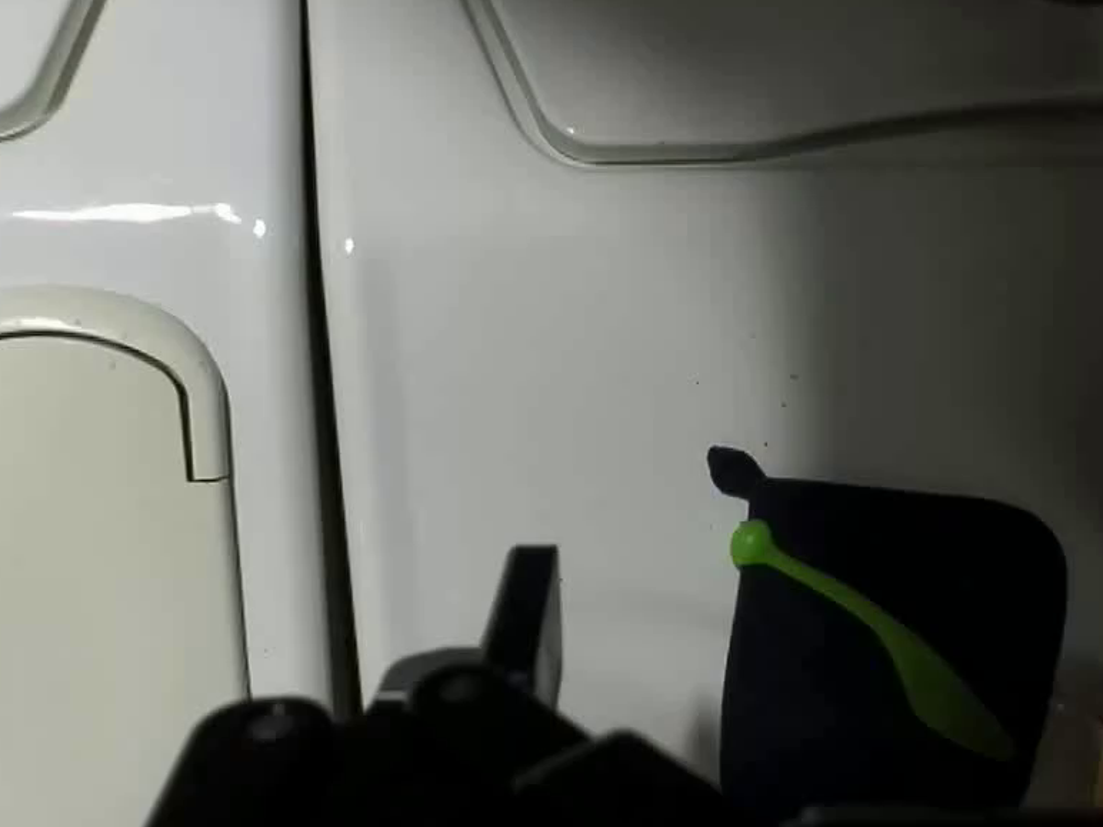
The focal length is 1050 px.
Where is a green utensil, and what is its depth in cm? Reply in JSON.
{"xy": [885, 630], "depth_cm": 43.2}
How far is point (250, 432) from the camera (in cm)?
38.1
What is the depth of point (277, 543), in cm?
39.1
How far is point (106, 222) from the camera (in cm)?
35.9
